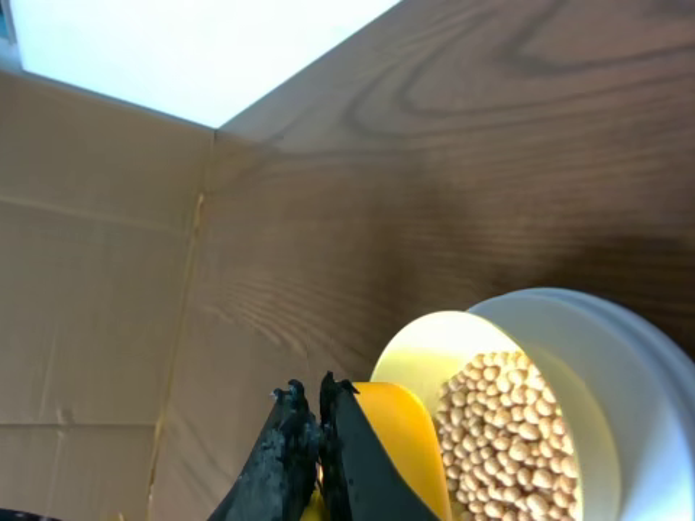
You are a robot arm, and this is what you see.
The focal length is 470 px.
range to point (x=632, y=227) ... 0.242m
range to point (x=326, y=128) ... 0.527m
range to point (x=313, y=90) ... 0.574m
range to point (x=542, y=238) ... 0.281m
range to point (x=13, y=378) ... 0.749m
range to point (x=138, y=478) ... 0.870m
